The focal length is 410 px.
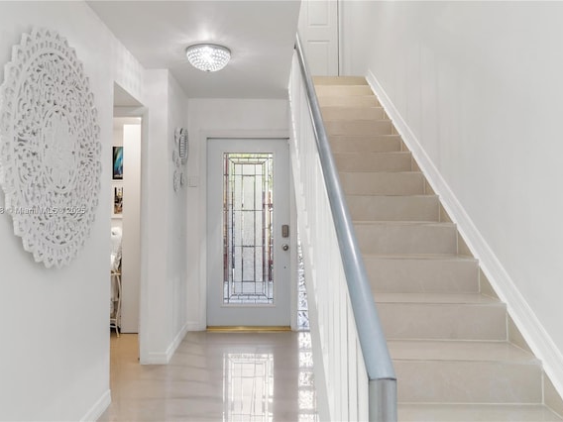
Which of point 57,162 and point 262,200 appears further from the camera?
point 262,200

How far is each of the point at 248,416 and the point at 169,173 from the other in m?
2.06

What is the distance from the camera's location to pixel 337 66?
5.42 meters

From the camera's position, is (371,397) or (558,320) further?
(558,320)

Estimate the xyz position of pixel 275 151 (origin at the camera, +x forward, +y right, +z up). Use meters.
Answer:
(4.50, -0.07, 0.65)

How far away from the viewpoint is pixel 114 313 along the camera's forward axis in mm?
4334

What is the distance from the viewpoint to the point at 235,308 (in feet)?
14.5

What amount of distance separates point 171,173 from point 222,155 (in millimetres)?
943

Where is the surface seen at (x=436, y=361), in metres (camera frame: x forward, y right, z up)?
(1.75, 0.65, -0.63)

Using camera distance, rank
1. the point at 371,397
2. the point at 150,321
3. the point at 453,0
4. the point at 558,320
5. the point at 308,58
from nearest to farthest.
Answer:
the point at 371,397 → the point at 558,320 → the point at 453,0 → the point at 150,321 → the point at 308,58

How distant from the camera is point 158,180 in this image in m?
3.51

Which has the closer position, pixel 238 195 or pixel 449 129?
pixel 449 129

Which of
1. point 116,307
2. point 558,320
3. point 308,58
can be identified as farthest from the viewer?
point 308,58

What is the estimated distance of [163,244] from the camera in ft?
11.5

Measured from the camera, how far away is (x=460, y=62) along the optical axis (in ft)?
8.45

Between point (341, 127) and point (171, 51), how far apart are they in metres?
1.53

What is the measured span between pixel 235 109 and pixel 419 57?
1.99 m

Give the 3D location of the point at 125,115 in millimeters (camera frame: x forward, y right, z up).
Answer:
(3464, -1313, 804)

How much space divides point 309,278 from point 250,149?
2.60m

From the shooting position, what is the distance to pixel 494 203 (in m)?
2.19

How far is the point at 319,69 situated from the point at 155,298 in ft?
11.8

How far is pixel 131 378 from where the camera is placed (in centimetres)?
306

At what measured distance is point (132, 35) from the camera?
272 cm
